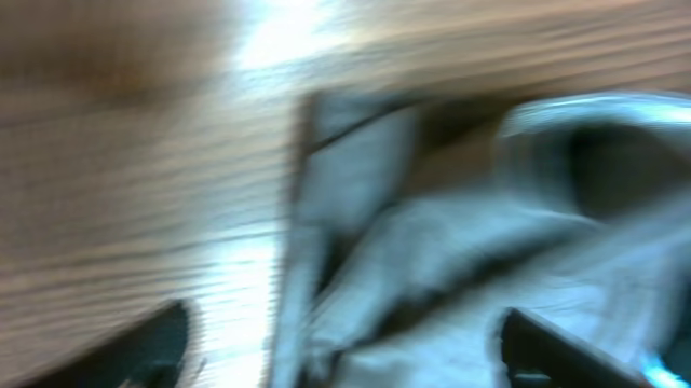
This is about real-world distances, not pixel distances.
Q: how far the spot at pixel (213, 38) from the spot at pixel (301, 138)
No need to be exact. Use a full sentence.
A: The direct distance between the spot at pixel (213, 38) and the spot at pixel (301, 138) works out to 50 millimetres.
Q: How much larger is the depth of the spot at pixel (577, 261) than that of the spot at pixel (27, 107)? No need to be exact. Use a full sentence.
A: The front-to-back separation from the spot at pixel (27, 107) back to the spot at pixel (577, 261) is 86 millimetres.
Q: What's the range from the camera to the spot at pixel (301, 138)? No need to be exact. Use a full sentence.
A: The spot at pixel (301, 138) lies at roughly 149 millimetres from the camera.
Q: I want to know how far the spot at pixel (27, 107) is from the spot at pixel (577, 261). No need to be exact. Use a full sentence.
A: The straight-line distance between the spot at pixel (27, 107) and the spot at pixel (577, 261) is 260 millimetres.
